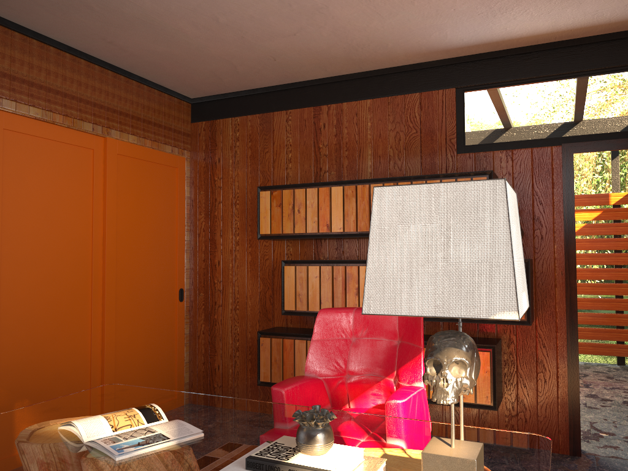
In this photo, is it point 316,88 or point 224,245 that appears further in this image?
point 224,245

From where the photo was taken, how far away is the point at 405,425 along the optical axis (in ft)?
6.17

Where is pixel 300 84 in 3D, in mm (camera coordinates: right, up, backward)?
(-106, 1159, -4185)

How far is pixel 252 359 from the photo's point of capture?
169 inches

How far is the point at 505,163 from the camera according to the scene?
11.7 feet

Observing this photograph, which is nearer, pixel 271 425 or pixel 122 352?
pixel 271 425

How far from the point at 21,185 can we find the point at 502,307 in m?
3.06

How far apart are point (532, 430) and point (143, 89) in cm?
361

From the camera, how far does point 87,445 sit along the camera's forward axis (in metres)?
1.69

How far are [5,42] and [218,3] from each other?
4.14ft

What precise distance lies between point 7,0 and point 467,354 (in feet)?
9.74

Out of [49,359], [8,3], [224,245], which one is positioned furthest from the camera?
[224,245]

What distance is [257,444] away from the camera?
169 centimetres

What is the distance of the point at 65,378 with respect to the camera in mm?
3481

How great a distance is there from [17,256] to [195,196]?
1.64m

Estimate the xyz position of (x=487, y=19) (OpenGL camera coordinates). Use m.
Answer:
(0.99, 1.24, -3.12)

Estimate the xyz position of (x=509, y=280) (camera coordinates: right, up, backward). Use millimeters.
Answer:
(374, -86, -1041)

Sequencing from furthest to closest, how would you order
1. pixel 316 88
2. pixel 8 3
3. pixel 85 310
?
pixel 316 88 > pixel 85 310 > pixel 8 3

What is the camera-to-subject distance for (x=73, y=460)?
5.12 feet

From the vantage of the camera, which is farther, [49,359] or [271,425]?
[49,359]

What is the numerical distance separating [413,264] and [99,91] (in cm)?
326

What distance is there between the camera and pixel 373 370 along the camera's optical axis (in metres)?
2.75

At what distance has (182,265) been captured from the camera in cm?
450
